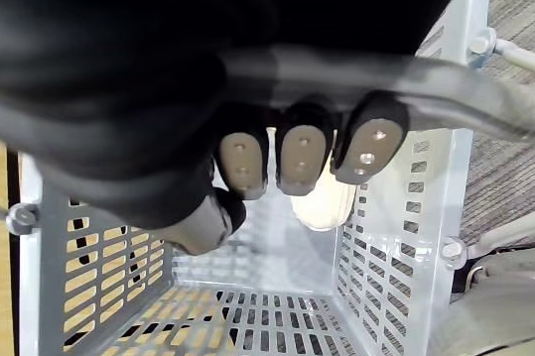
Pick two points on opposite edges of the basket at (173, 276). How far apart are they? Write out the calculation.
Actual size ≈ 25.3 cm
Opposite edges: (21, 275), (451, 280)
Size in the image = √((451 − 21)² + (280 − 275)²) = 430 px
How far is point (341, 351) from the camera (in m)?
0.250
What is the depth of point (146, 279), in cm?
30.5
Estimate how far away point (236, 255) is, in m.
0.378
